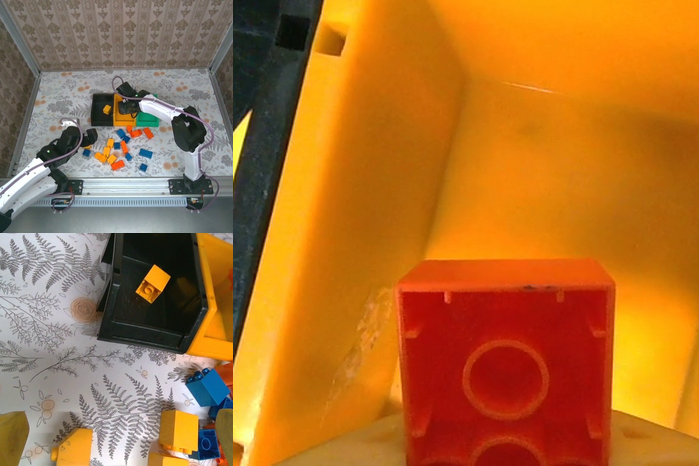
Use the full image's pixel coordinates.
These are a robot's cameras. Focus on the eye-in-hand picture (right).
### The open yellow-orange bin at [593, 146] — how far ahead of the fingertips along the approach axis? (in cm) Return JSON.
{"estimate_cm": 9.2}

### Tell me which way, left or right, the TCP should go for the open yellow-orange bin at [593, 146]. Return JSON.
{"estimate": "right"}

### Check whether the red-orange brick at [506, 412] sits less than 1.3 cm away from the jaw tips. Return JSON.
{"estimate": false}

